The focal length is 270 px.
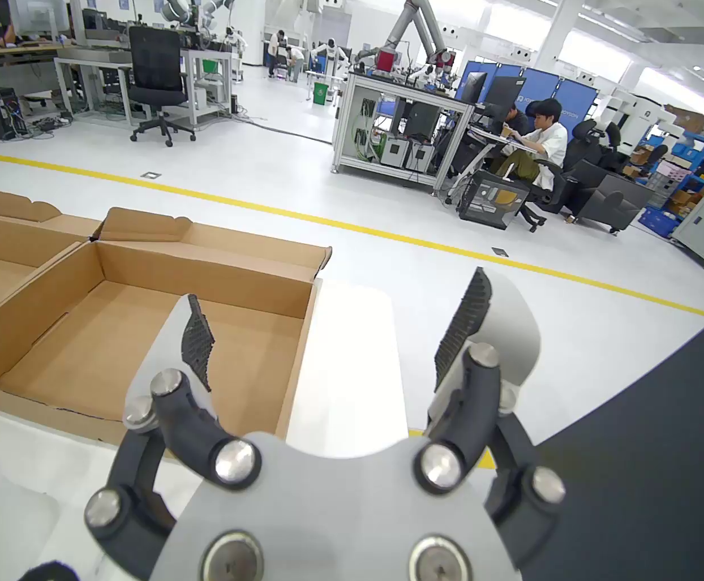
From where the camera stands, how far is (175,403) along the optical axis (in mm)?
70

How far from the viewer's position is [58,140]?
7.180ft

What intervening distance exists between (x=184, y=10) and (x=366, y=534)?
4252mm

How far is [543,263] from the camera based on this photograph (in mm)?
2375

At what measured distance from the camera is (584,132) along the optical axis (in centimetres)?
275.4

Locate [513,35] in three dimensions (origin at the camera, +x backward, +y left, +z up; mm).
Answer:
(-4836, -3177, 4982)

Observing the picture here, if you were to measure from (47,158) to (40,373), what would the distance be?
297.9 cm

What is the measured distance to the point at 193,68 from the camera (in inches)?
103.45

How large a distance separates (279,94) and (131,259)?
20.388 feet

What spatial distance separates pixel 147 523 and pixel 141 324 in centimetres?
36.7

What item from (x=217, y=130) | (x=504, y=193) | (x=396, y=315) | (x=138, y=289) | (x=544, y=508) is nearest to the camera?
(x=544, y=508)

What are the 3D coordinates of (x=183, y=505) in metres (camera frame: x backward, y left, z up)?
(-0.224, 0.145, -0.185)

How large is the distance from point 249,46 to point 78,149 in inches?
184.73

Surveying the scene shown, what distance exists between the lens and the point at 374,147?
2886 mm

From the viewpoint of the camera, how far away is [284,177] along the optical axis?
250.8 centimetres

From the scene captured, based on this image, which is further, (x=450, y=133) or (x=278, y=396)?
(x=450, y=133)

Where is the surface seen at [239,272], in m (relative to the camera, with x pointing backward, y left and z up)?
(-0.367, 0.160, 0.024)

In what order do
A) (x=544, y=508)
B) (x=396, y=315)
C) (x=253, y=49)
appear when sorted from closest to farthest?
(x=544, y=508)
(x=396, y=315)
(x=253, y=49)

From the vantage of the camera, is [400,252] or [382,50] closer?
[400,252]

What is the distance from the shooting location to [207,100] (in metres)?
3.280

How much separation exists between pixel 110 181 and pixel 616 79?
844.5cm

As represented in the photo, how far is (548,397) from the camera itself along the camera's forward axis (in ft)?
4.354

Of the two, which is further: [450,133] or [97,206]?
[450,133]
